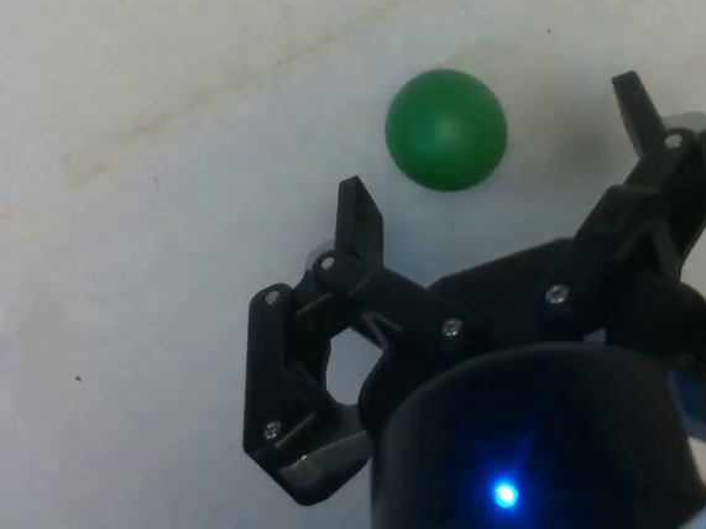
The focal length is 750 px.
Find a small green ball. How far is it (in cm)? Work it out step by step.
Position in the image: (446, 127)
Edge pixels: (386, 130), (506, 130)
Apparent size = 506 − 386 = 120 px
Actual size ≈ 4.1 cm
Depth = focal length × actual size ÷ apparent size = 750 × 4.1 ÷ 120 = 25.6 cm
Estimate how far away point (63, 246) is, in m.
0.343
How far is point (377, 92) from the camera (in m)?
0.288
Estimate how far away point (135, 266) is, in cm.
34.2
